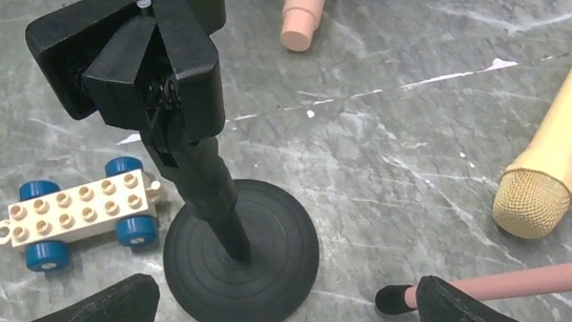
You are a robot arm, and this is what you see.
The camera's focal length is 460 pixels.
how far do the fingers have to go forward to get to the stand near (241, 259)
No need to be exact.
10 cm
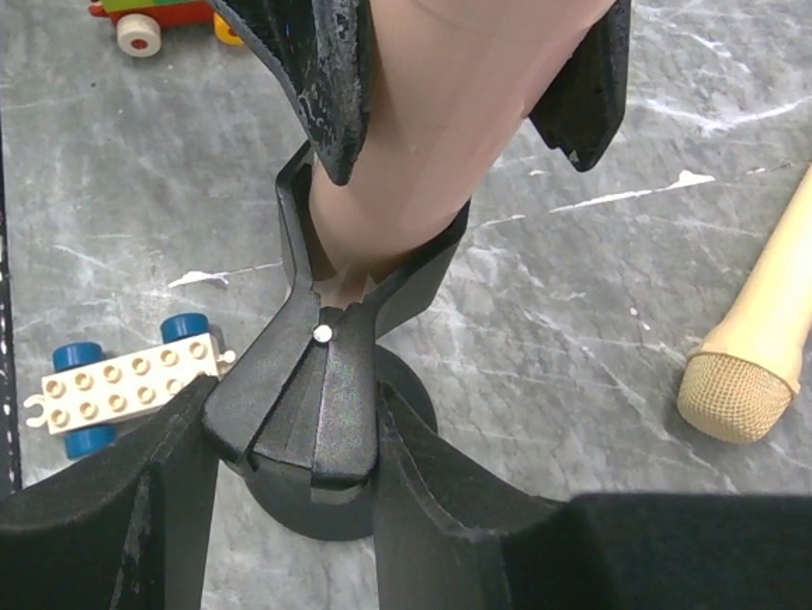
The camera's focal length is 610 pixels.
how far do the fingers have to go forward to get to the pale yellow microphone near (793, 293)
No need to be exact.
13 cm
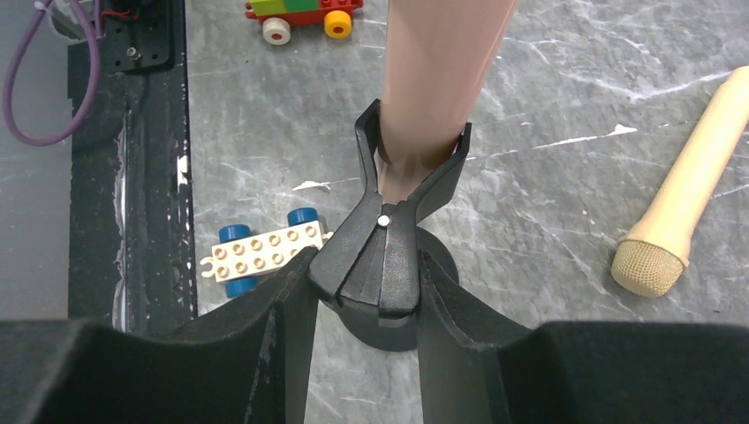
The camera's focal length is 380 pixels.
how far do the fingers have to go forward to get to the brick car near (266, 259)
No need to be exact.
10 cm
